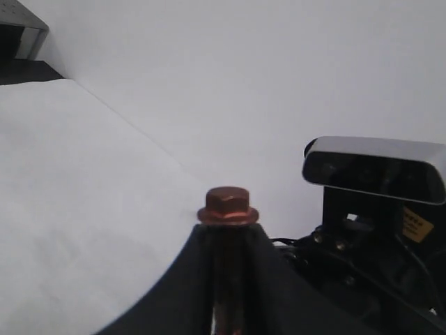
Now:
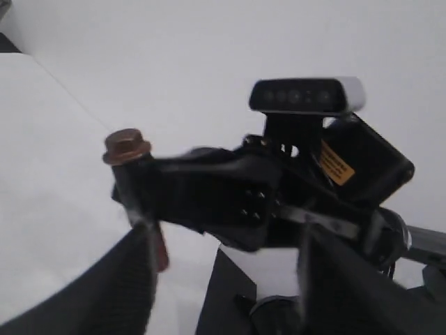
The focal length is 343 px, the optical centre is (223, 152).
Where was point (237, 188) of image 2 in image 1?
moved
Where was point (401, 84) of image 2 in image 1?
out of view
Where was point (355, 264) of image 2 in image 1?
on the gripper
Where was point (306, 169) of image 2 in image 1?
moved
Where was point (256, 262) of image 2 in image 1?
hidden
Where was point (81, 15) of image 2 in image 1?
[118, 30]
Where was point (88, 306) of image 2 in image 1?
on the gripper
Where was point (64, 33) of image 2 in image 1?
[103, 51]
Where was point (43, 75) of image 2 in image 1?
[87, 97]
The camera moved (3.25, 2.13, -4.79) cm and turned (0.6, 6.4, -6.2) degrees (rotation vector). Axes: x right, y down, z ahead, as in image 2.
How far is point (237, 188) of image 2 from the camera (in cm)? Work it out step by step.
In image 1: it moved, so can't triangulate
Depth by eye ≈ 19.1 cm
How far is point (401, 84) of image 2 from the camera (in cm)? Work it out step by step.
In image 1: out of view, so can't triangulate
Depth by eye ≈ 52.6 cm
